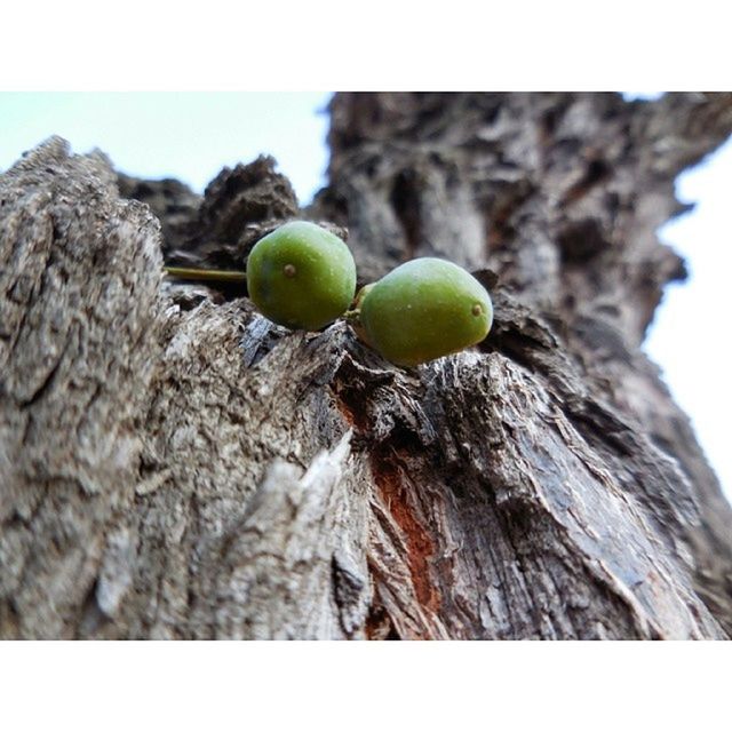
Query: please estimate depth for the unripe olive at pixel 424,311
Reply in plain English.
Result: Along the camera's viewing axis, the unripe olive at pixel 424,311 is 135 mm out.
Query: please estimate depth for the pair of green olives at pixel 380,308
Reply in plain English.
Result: Along the camera's viewing axis, the pair of green olives at pixel 380,308 is 139 mm out.
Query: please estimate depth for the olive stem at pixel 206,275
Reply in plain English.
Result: Along the camera's viewing axis, the olive stem at pixel 206,275 is 167 mm out.
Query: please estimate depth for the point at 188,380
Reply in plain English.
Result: Along the camera's viewing axis, the point at 188,380 is 128 mm out.
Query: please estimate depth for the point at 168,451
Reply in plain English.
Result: Along the camera's viewing axis, the point at 168,451 is 119 mm out.
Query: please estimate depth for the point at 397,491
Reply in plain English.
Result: Along the camera's viewing axis, the point at 397,491 is 134 mm out.
